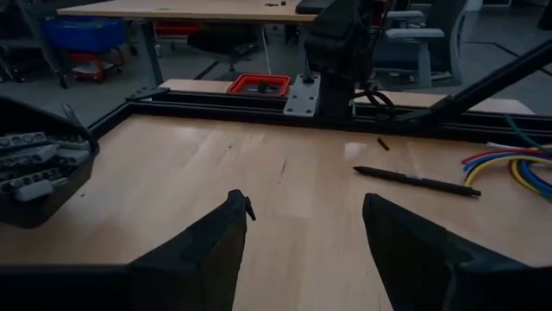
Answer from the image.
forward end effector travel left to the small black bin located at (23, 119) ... 171 millimetres
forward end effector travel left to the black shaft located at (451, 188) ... 200 millimetres
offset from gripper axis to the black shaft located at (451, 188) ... 195 millimetres right / 91 millimetres down
